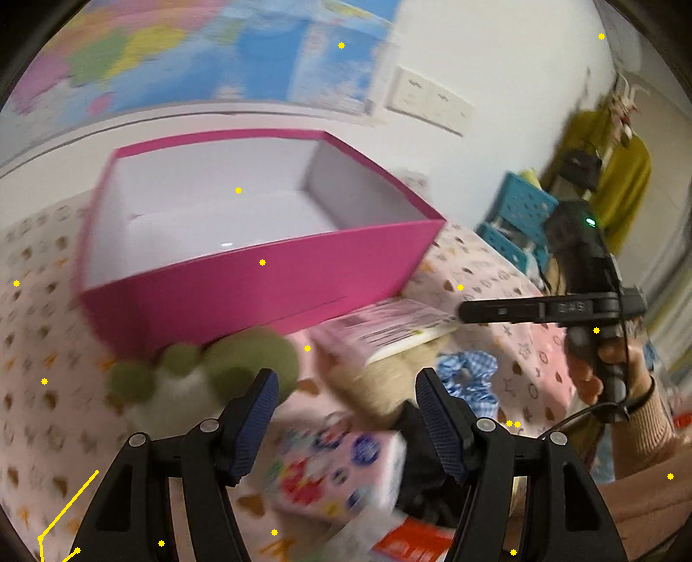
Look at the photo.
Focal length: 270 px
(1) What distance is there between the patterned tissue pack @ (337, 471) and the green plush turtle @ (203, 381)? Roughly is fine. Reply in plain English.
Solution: That's roughly 9 centimeters.
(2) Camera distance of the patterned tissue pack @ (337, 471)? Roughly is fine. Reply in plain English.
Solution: 12 centimeters.
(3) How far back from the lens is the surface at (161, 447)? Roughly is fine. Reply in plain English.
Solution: Depth: 6 centimeters.
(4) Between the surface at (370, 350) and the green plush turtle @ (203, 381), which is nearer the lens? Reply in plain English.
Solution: The green plush turtle @ (203, 381) is nearer.
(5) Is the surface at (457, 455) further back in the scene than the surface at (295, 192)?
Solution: Nope
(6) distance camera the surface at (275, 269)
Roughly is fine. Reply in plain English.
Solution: 15 centimeters.
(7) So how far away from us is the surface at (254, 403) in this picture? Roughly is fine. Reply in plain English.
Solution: Estimated at 9 centimeters.
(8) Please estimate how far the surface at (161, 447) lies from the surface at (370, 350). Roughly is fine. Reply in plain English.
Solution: Estimated: 15 centimeters.
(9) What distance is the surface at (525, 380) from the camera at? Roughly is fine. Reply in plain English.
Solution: Its depth is about 26 centimeters.
